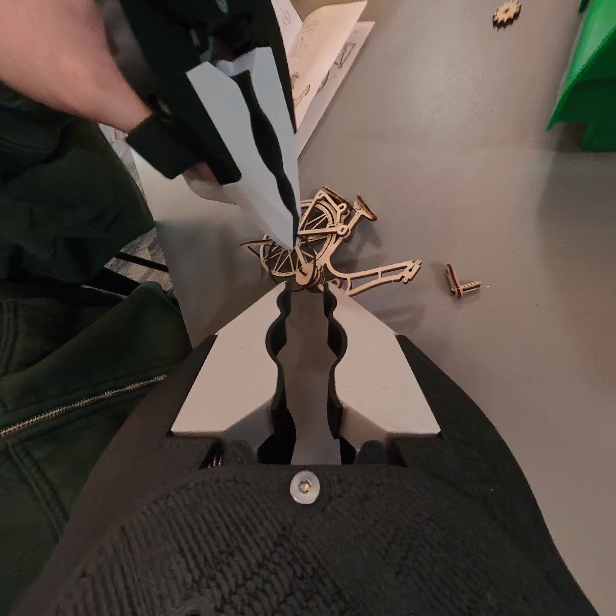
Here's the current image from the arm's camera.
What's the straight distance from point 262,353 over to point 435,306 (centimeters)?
12.1 cm.
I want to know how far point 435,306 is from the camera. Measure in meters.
0.161 m.
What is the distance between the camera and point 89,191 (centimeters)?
20.1 cm.
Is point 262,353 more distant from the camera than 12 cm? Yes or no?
No.
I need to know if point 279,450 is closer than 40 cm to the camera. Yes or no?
Yes.
